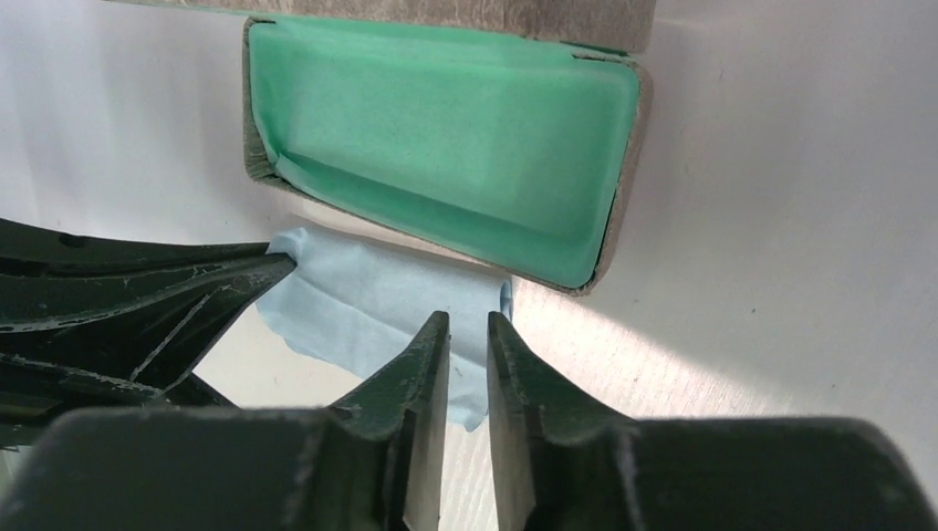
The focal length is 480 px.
Q1. Along the viewing direction, how far away is the light blue cloth near 350,306? No need to be exact.
A1. 22 cm.

Q2. In order to align with the light blue cloth near 350,306, should the arm translate left or right?
A2. Left.

